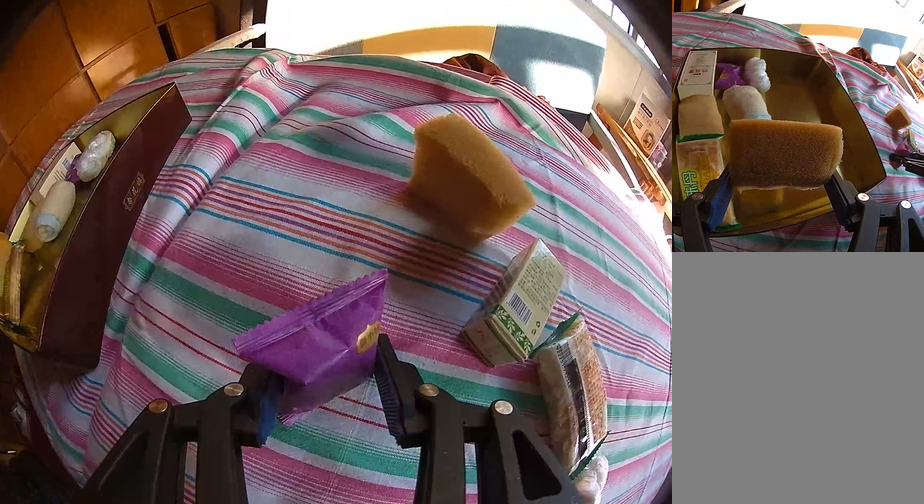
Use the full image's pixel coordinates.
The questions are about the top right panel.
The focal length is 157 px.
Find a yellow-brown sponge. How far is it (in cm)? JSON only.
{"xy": [785, 151], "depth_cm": 9.7}
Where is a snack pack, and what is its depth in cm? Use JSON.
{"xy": [698, 167], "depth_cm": 13.8}
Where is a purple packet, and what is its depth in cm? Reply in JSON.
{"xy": [727, 73], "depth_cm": 23.8}
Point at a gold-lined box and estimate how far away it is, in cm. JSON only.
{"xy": [857, 123], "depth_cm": 24.3}
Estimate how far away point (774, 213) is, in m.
0.17
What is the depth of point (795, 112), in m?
0.27
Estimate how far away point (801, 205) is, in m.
0.18
